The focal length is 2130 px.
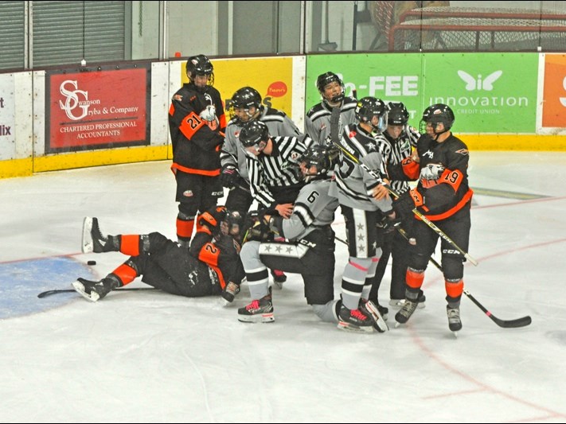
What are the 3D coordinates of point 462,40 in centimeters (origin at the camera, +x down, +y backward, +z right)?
(-189, -2356, 199)

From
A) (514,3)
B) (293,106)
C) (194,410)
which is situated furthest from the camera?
(514,3)

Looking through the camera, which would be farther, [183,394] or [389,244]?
[389,244]

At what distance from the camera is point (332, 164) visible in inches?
444

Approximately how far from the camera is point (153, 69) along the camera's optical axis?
2066cm

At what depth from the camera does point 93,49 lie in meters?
23.5

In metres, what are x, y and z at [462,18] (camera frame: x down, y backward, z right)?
(-2.22, -24.44, 2.06)

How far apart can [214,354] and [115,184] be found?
329 inches

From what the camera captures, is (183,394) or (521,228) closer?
(183,394)

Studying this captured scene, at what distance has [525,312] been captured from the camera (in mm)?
12618

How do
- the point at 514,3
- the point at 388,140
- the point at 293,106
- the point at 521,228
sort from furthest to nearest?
the point at 514,3
the point at 293,106
the point at 521,228
the point at 388,140

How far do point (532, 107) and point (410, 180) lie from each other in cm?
1113

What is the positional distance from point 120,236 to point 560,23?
12373mm

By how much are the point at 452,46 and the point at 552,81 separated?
117 cm

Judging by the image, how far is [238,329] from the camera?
451 inches

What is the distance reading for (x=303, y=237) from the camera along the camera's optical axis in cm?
1139

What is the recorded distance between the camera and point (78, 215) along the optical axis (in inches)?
662

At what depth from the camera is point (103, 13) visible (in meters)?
23.8

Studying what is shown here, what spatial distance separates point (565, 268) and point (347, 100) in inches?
86.9

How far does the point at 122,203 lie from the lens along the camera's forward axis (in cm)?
1757

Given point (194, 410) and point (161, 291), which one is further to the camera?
point (161, 291)

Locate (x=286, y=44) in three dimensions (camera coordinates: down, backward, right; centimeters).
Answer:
(-181, -2295, 3)

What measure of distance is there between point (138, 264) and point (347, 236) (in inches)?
64.3
